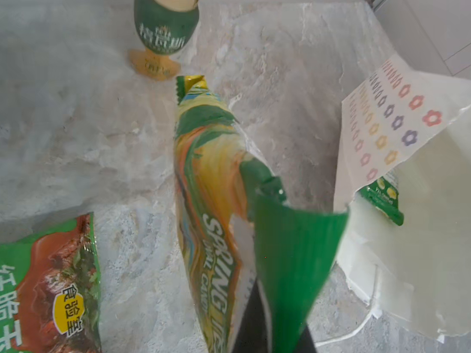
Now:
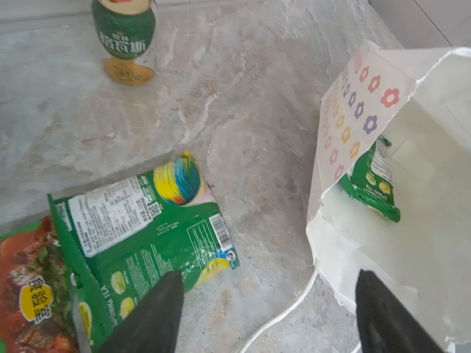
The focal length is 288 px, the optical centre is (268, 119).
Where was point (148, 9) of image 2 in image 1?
[195, 7]
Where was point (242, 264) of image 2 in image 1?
hidden
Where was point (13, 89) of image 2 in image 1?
[30, 71]
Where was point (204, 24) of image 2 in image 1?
[226, 20]
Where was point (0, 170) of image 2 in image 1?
[18, 161]
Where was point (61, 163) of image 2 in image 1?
[84, 157]
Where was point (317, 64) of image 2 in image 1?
[331, 74]
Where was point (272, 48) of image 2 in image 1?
[290, 53]
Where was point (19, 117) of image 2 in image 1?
[38, 103]
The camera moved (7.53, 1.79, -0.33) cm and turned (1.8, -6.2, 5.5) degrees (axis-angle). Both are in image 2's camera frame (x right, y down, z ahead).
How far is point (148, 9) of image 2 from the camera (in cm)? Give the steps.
Same point in image 1: (195, 7)
Lens distortion: small, but non-square pixels can throw off triangulation
Estimated depth ~ 30.5 cm
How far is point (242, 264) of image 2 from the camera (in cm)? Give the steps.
Same point in image 1: hidden, so can't triangulate
Estimated depth ~ 32.5 cm
